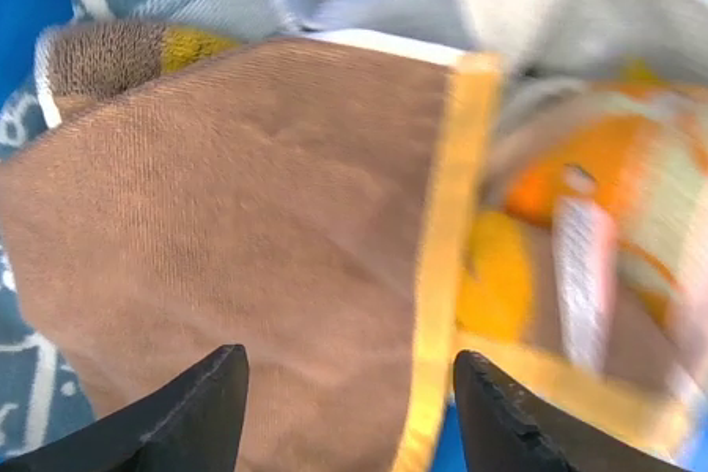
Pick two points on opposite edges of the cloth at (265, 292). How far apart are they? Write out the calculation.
Actual size ≈ 17.9 cm
Edges: (6, 249), (453, 324)
Size in the image = sqrt((453 - 6)^2 + (324 - 249)^2) = 453 px
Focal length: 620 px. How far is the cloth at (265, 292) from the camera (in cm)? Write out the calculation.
Depth = focal length * actual size / size in the image = 620 * 17.9 / 453 = 24.5 cm
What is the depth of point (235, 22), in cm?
22.2
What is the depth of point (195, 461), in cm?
10.5
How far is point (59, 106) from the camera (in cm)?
21.8
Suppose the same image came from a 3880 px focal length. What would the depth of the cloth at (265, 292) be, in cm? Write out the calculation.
Depth = focal length * actual size / size in the image = 3880 * 17.9 / 453 = 153.3 cm
